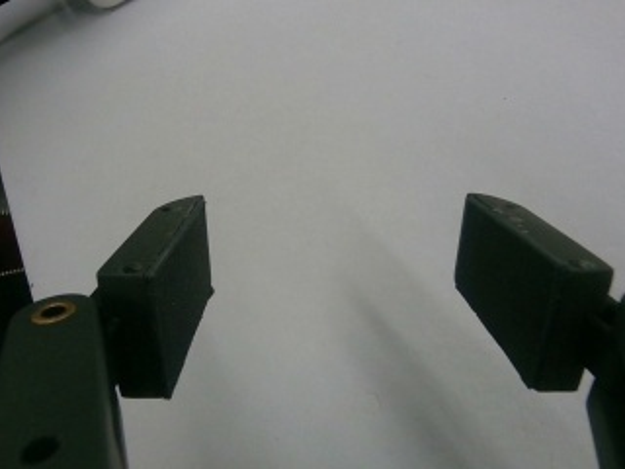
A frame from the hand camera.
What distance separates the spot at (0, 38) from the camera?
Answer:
roughly 40.9 centimetres
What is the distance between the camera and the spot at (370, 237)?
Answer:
roughly 18.5 centimetres
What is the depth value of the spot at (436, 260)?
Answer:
roughly 17.1 centimetres
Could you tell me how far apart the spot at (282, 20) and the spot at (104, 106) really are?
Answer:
roughly 14.2 centimetres
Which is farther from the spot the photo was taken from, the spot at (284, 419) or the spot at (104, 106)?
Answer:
the spot at (104, 106)
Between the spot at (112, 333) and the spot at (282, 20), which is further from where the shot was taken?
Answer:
the spot at (282, 20)
